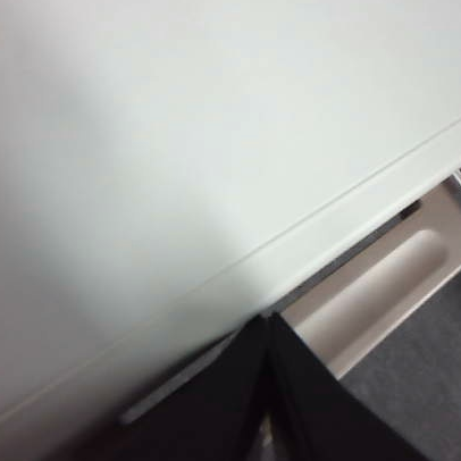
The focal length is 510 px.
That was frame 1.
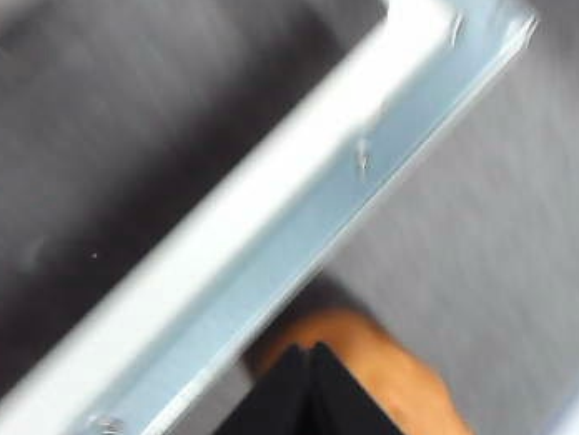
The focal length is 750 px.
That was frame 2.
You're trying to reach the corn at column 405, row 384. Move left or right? Right
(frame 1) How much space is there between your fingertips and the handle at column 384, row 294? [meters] 0.039 meters
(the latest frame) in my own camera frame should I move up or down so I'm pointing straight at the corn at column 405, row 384 Down
